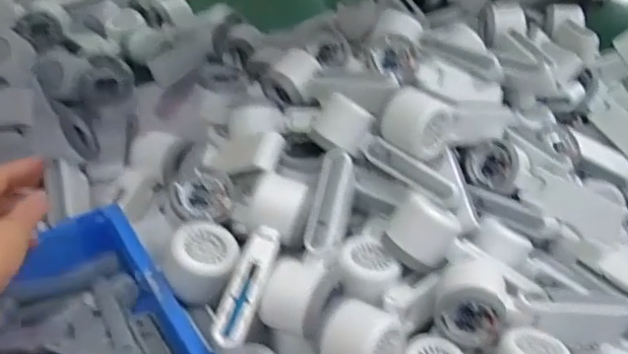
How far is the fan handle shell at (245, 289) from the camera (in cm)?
46.0
